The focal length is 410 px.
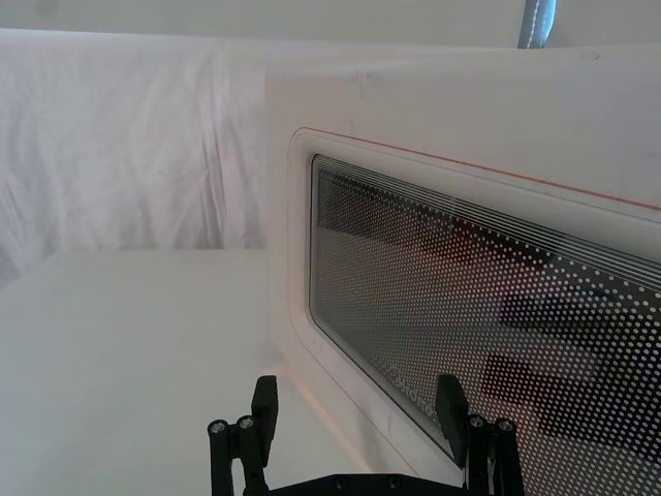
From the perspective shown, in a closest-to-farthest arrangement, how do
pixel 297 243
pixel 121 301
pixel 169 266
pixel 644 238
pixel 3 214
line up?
1. pixel 644 238
2. pixel 297 243
3. pixel 121 301
4. pixel 169 266
5. pixel 3 214

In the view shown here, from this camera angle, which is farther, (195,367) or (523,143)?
(195,367)

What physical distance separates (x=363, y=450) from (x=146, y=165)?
21.63 inches

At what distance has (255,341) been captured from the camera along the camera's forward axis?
1.370 feet

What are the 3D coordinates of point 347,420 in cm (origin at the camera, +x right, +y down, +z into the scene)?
(1.0, 12.1, 28.9)

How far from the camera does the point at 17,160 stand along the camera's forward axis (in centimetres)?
62.0

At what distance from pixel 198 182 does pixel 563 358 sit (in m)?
0.608

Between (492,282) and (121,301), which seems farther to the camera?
(121,301)

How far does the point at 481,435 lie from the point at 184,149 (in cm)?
61.1

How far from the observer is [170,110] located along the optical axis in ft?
2.023

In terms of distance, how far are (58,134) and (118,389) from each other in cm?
45.6

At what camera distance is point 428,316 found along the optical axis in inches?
8.04

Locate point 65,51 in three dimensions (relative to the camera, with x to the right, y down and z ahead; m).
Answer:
(-0.383, -0.283, 0.581)

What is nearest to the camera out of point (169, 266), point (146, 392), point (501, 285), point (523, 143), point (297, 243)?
point (523, 143)

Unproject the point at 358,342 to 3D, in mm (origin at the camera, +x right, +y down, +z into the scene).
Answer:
(16, 61, 264)

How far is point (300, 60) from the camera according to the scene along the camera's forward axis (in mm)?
606

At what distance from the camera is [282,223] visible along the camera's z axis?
0.315 metres

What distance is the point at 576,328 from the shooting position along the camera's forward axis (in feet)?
0.465

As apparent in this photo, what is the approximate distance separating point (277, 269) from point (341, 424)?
12.9 centimetres

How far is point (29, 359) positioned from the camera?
0.383m

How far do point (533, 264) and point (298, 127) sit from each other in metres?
0.171

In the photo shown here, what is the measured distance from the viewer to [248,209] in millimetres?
679

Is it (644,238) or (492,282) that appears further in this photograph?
(492,282)
